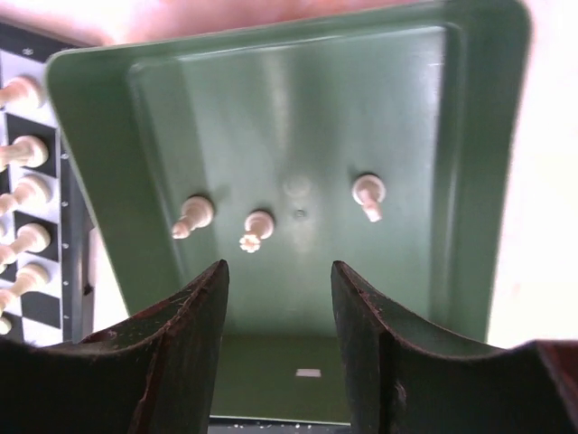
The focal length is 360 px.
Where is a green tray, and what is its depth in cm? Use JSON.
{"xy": [267, 117], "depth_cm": 19.3}
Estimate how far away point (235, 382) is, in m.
0.221
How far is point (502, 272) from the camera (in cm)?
21.1
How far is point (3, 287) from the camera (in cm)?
25.6
